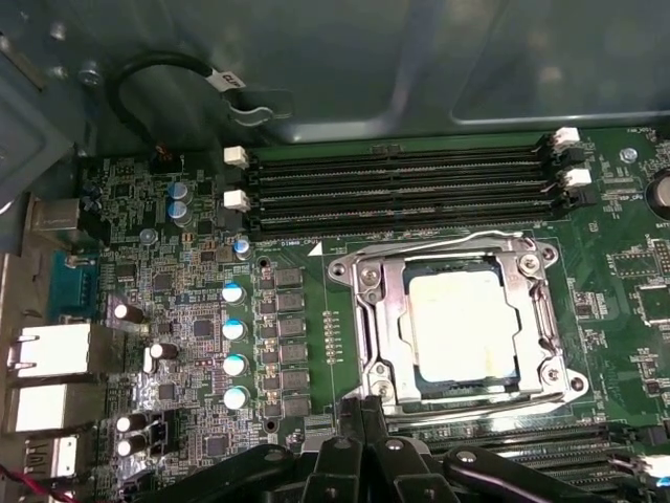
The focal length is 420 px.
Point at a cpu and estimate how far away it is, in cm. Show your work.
Position in the image: (461, 321)
Opposite edges: (400, 328), (517, 324)
Size in the image = sqrt((517 - 400)^2 + (328 - 324)^2) = 117 px
True size ≈ 4.8 cm
Depth = focal length * true size / size in the image = 420 * 4.8 / 117 = 17.2 cm
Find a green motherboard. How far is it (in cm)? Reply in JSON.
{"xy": [198, 314], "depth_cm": 17.3}
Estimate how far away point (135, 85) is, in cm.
14.8
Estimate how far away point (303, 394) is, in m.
0.165
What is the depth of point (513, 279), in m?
0.175
